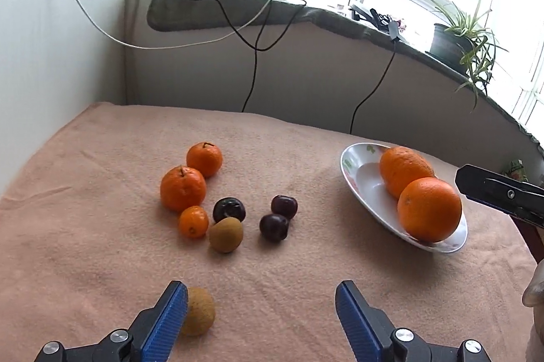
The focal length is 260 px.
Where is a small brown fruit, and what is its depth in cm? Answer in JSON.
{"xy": [226, 234], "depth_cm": 18.7}
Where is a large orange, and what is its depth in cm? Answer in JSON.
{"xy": [429, 206], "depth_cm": 19.3}
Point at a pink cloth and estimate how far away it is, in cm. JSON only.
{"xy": [78, 248], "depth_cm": 16.7}
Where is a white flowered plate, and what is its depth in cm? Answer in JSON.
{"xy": [360, 159], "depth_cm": 29.5}
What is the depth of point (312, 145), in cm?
33.4
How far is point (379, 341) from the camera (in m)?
0.067
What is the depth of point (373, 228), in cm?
24.3
